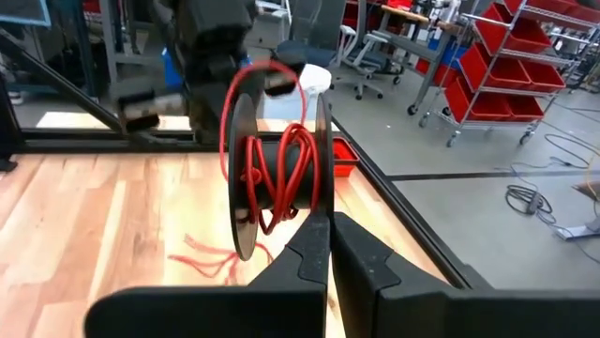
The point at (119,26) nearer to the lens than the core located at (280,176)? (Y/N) N
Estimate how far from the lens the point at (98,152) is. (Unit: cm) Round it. 62cm
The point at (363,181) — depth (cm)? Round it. 73cm
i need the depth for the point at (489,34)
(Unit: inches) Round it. 103in
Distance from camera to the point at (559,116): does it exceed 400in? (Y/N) N
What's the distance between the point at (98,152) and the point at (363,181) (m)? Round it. 0.58m
